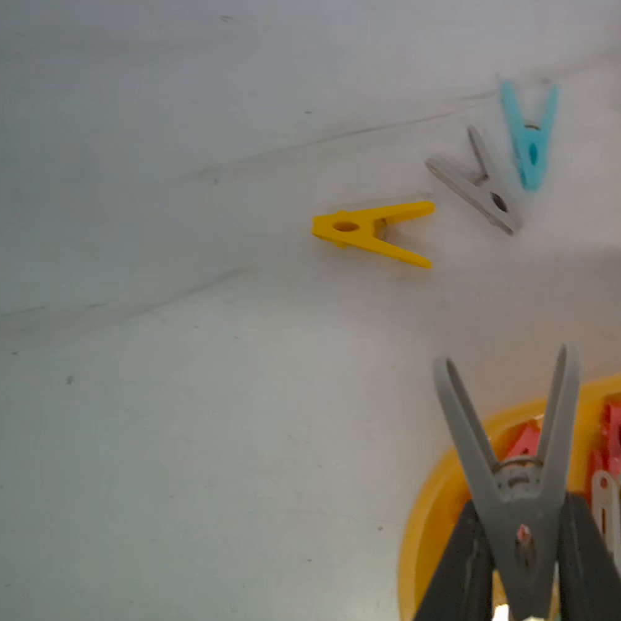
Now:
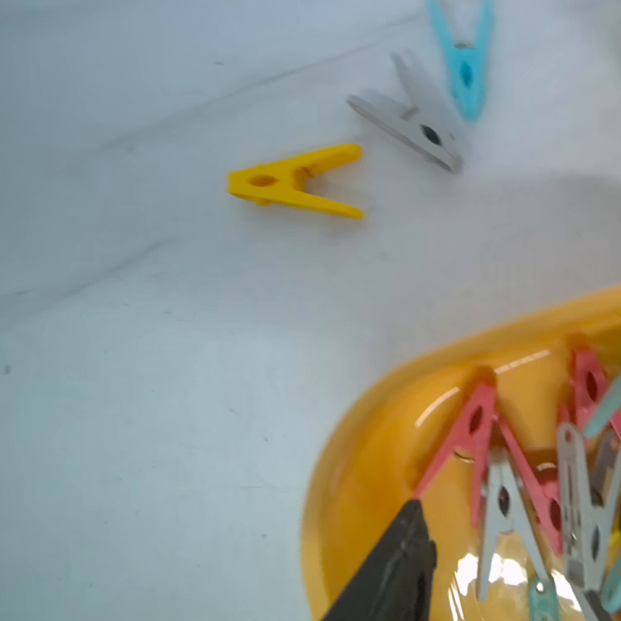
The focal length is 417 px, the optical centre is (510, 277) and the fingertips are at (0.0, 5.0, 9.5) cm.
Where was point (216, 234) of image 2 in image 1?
[294, 268]
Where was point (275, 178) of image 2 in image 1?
[357, 226]
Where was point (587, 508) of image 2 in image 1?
[619, 549]
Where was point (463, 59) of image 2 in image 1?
[531, 139]
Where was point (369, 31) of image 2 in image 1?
[446, 101]
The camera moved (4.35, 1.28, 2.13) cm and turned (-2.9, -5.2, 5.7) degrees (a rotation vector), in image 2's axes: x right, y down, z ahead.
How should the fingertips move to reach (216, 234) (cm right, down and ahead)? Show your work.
In image 1: (294, 268)
Lens distortion: small
Corrected for the turn = (294, 268) rotated by (2.9, 5.2, -5.7) degrees = (339, 267)
Shift in x = 339 − 216 = 123 px
Pixels from centre = 339 − 510 = -171 px
Depth = (focal length × move right − pixels from centre × move ahead) / shift = (417 × 4.35 − (-171) × 2.13) / 123 = (1813.95 − (-364.23)) / 123 = 2178.18 / 123 = 17.7 cm
Right of the camera = (x − centre x) × depth / focal length = (216 − 510) × 17.7 / 417 = -12.5 cm
Down from the camera = (y − centre y) × depth / focal length = (234 − 277) × 17.7 / 417 = -1.8 cm
From the fingertips = (right, down, depth) − fingertips = (-12.5, -1.8, 17.7) − (0.0, 5.0, 9.5) = (-12.5, -6.8, 8.2) cm
Between the fingers? no
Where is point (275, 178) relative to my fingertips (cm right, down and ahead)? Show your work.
In image 1: (357, 226)
Lens distortion: small
Corrected for the turn = (357, 226) rotated by (2.9, 5.2, -5.7) degrees = (393, 220)
Shift in x = 393 − 275 = 118 px
Pixels from centre = 393 − 510 = -117 px
Depth = (focal length × move right − pixels from centre × move ahead) / shift = (417 × 4.35 − (-117) × 2.13) / 118 = (1813.95 − (-249.21)) / 118 = 2063.16 / 118 = 17.5 cm
Right of the camera ≈ -9.9 cm
Down from the camera ≈ -3.9 cm
From the fingertips = (right, down, depth) − fingertips = (-9.9, -3.9, 17.5) − (0.0, 5.0, 9.5) = (-9.9, -8.9, 8.0) cm
Between the fingers? no
